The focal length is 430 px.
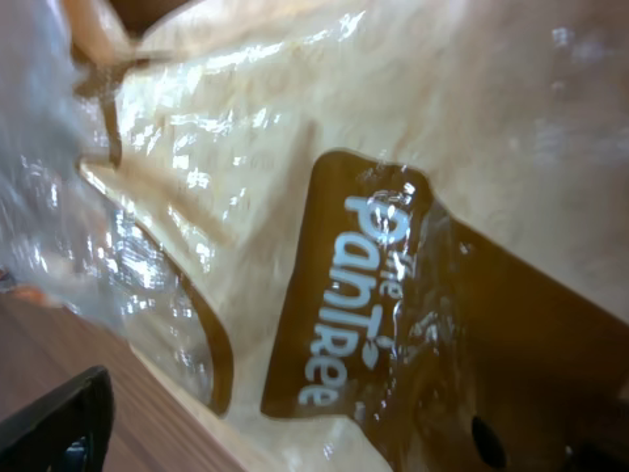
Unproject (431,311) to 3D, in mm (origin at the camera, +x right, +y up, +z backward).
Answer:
(27, -17, -100)

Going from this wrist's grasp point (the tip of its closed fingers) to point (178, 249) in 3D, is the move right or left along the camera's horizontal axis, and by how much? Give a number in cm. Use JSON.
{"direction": "left", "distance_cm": 3.3}

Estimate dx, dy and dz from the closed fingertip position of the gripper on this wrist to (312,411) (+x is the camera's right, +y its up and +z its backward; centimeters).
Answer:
(0.8, -1.5, -2.6)

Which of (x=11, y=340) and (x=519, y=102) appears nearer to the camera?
(x=519, y=102)

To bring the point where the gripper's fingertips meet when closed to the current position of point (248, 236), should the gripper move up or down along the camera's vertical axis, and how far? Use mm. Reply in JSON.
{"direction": "up", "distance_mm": 34}

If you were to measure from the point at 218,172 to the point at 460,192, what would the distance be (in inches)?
2.63

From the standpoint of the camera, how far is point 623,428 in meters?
0.090

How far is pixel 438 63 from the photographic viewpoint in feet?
0.302

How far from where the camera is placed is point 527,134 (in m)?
0.087

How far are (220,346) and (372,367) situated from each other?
1.87 inches

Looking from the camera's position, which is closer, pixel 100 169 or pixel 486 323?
pixel 486 323

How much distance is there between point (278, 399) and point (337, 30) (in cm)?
10.1

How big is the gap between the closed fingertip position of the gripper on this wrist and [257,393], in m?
0.037

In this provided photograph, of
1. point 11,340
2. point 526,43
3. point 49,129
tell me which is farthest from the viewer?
point 11,340

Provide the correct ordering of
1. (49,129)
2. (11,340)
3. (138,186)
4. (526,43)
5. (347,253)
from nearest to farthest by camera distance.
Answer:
(526,43) → (347,253) → (138,186) → (49,129) → (11,340)

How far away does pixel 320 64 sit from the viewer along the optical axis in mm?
104

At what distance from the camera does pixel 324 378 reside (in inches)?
4.55

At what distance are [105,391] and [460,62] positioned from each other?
10.3cm

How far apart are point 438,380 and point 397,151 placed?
0.055 m

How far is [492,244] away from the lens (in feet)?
0.305

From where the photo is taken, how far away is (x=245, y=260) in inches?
4.78

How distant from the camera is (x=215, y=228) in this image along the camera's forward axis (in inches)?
4.89

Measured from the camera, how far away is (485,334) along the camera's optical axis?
0.097 metres

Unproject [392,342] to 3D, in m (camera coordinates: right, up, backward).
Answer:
(0.019, -0.026, -0.106)

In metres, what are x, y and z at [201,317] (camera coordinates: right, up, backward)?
(-0.035, -0.025, -0.129)

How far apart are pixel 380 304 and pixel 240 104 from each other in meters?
0.066

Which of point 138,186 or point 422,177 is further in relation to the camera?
point 138,186
